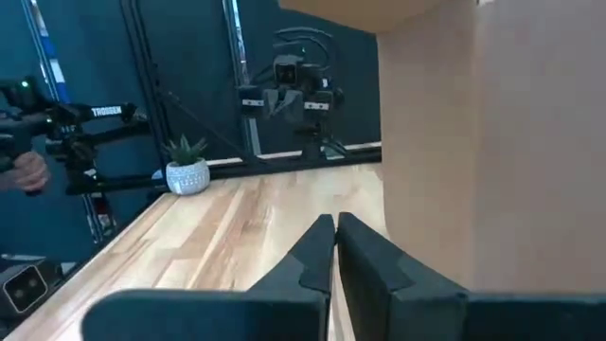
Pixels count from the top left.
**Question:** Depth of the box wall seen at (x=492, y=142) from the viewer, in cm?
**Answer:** 16.1 cm.

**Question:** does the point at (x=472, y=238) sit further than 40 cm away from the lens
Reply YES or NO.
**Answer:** NO.

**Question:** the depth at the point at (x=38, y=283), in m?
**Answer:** 0.379 m.

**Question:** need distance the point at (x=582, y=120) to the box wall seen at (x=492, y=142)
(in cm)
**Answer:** 4.3 cm.

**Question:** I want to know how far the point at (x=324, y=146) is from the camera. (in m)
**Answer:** 0.766 m.

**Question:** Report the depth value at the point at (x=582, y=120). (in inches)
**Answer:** 6.1 in.

